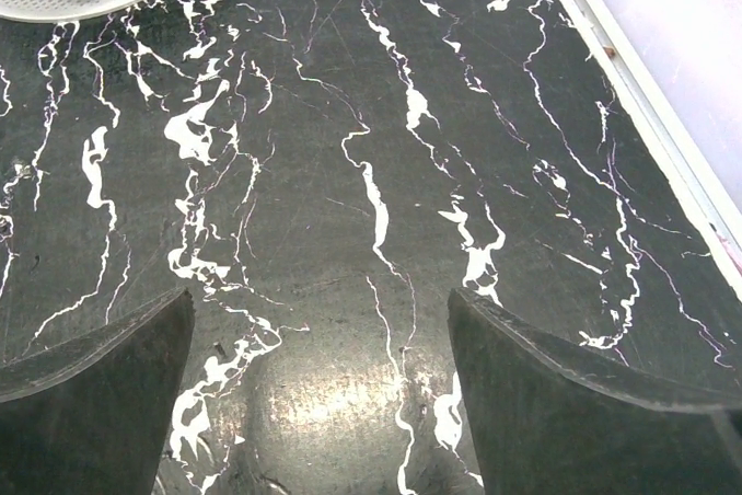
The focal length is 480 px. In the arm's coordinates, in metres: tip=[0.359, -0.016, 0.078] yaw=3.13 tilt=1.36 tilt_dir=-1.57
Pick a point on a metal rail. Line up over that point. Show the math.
Metal rail: pixel (669, 156)
Spot straight below the gripper: (313, 347)
Gap right in the picture: about 0.185 m
Gap up in the picture: about 0.094 m
Picture right, in the arm's axes = (cos(yaw), sin(yaw)) = (cos(3.13), sin(3.13)) = (-1.000, 0.012)
Picture up, in the arm's axes = (-sin(yaw), cos(yaw)) = (-0.012, -1.000)
Move = gap right * picture right + gap up * picture up = 0.185 * (-1.000, 0.012) + 0.094 * (-0.012, -1.000) = (-0.186, -0.092) m
New position = tip + move = (0.359, -0.016) + (-0.186, -0.092) = (0.173, -0.108) m
Distance to move = sqrt((-0.186)^2 + (-0.092)^2) = 0.208 m
Lined up already (within 0.02 m)? 0.208 >= 0.02, so no
